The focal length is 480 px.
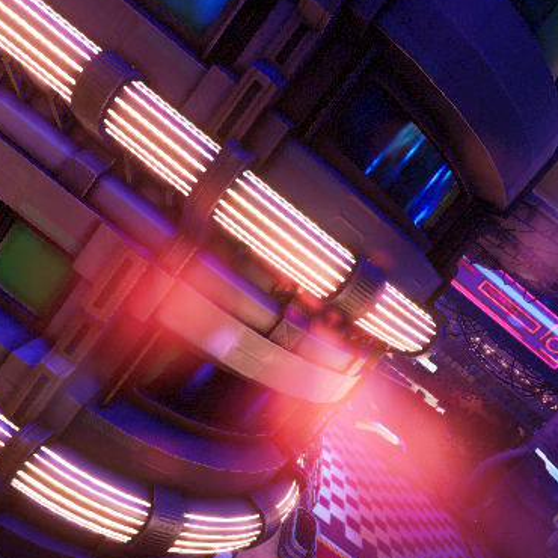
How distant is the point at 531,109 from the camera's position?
6.82 m

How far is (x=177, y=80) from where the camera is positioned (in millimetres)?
6419

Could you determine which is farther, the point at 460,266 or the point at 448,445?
the point at 448,445

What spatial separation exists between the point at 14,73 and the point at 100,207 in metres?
2.14

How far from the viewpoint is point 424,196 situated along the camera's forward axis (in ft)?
25.6

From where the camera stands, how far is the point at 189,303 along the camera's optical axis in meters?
6.71

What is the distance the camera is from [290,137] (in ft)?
20.7

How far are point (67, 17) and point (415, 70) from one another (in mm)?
4410

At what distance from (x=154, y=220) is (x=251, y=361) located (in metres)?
2.39

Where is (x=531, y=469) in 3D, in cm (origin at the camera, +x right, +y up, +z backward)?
(1793, -1354, -3195)

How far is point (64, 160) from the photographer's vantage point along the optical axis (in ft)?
22.9

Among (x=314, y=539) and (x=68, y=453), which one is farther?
(x=314, y=539)

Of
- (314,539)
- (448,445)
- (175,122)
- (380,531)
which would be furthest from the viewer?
(448,445)

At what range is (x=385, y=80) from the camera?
667 cm

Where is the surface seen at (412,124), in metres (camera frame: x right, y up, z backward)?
(1.97, 2.23, -7.10)

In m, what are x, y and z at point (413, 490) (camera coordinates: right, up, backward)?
(8.80, -13.80, -29.78)

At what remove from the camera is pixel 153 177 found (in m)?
6.77

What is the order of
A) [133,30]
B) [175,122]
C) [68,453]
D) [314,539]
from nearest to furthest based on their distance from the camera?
[175,122], [133,30], [68,453], [314,539]

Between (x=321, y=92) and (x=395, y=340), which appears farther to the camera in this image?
(x=395, y=340)

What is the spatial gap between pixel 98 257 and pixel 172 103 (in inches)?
86.9

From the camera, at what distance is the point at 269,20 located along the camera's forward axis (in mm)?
6614

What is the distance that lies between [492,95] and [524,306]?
26129 mm

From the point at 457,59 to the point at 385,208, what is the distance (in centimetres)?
216
